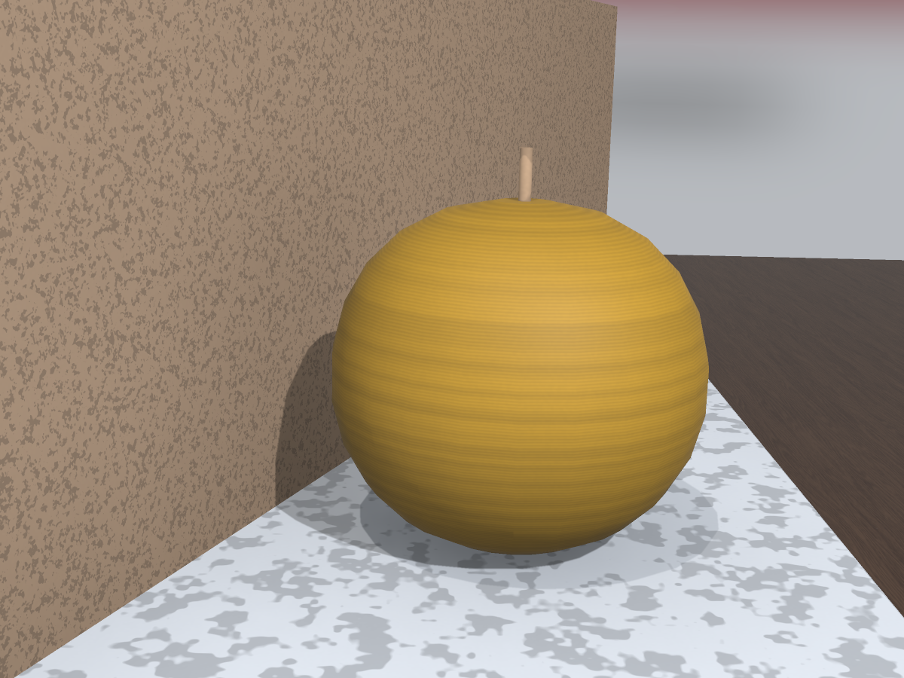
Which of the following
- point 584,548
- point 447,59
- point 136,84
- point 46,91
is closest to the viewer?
point 46,91

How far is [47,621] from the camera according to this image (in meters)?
0.190

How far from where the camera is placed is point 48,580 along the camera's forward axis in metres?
0.189

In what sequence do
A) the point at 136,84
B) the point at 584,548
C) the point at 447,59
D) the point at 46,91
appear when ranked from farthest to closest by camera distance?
the point at 447,59 > the point at 584,548 > the point at 136,84 > the point at 46,91

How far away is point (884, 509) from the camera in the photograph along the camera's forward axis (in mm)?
2104

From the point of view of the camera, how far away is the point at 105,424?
0.653 feet

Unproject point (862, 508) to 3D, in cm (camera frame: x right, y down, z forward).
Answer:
(72.5, 30.0, 210.5)

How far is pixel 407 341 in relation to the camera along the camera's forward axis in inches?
8.19

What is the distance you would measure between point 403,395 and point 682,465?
0.184 feet

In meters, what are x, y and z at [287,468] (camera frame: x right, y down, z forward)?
(-0.036, 0.028, 0.261)

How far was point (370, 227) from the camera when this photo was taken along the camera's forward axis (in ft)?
0.947

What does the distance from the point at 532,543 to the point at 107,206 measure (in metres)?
0.095

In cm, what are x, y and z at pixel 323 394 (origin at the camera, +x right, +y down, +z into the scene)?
(-3.0, 1.3, 27.4)

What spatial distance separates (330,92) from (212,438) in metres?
0.082

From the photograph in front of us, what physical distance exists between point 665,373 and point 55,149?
0.354 feet

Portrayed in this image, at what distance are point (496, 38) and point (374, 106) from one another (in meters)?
0.089

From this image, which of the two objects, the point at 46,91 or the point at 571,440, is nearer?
the point at 46,91

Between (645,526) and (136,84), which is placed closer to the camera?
(136,84)

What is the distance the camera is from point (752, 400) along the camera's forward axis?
2792mm

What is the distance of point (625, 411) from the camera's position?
0.673 ft

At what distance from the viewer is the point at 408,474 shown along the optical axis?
0.698 feet

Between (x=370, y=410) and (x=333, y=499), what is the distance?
5.5 centimetres
